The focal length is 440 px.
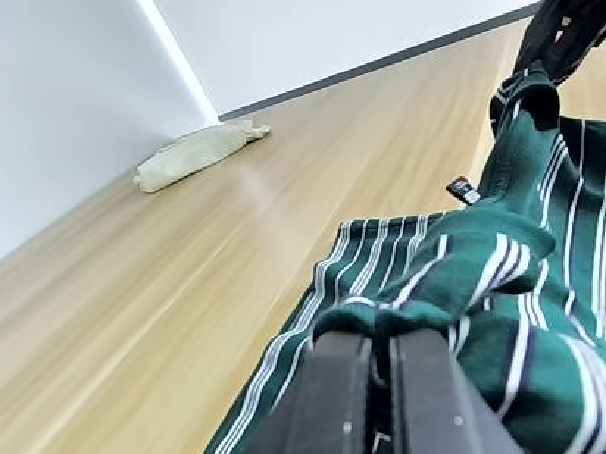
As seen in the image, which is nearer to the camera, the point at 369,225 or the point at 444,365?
the point at 444,365

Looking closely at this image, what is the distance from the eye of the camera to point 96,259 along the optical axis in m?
0.571

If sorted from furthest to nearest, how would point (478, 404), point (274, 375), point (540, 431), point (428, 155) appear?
point (428, 155) → point (274, 375) → point (540, 431) → point (478, 404)

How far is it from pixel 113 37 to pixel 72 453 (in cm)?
85.1

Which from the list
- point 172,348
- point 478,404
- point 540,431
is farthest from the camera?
point 172,348

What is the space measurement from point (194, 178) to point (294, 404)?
67.3cm

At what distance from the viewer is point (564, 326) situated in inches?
6.09

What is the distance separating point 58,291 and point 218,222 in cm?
18.8

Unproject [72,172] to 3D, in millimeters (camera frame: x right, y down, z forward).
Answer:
(-387, -88, 853)

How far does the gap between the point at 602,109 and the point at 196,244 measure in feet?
1.344

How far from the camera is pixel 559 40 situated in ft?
0.850

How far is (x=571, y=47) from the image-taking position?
25.7cm

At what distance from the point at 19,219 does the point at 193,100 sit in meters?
0.449

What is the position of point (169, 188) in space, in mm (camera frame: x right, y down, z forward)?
(-196, -54, 723)

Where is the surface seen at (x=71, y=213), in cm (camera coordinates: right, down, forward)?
(-38.4, -1.7, 83.1)

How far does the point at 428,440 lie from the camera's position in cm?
5.7

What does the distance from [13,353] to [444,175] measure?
419 mm

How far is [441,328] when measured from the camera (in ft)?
0.284

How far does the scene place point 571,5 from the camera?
0.840 ft

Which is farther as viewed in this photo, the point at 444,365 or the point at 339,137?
the point at 339,137

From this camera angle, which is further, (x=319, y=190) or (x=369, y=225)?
(x=319, y=190)

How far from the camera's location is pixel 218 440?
0.234 m

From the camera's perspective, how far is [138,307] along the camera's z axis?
41.4 cm
